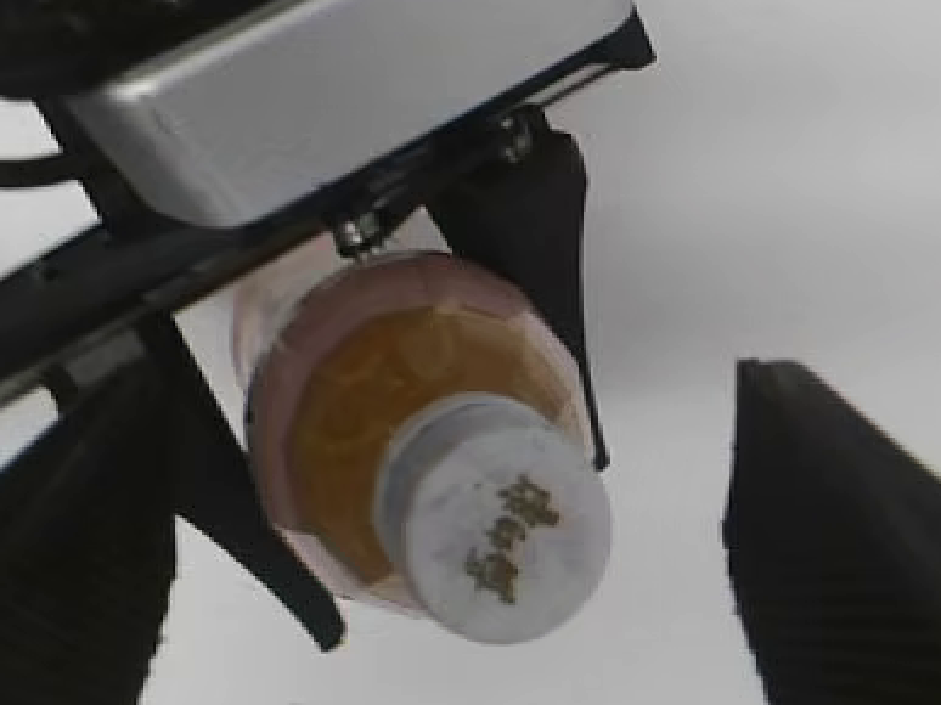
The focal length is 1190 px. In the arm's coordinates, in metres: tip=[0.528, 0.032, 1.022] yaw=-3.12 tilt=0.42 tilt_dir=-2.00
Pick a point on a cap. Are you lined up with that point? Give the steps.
Cap: pixel (492, 548)
Spot straight below the gripper: (356, 329)
Error right in the image ≈ 0.012 m
Error up in the image ≈ -0.022 m
Image right, in the arm's axes = (cos(yaw), sin(yaw)) = (cos(-3.12), sin(-3.12)) = (-1.000, -0.022)
Image up, in the arm's axes = (-sin(yaw), cos(yaw)) = (0.022, -1.000)
Move = error right · image right + error up · image up = 0.012 · (-1.000, -0.022) + (-0.022) · (0.022, -1.000) = (-0.012, 0.022) m
New position = tip + move = (0.528, 0.032) + (-0.012, 0.022) = (0.516, 0.054) m
Distance to move = √((-0.012)² + 0.022²) = 0.025 m
Lined up (within 0.02 m)? 0.025 ≥ 0.02, so no
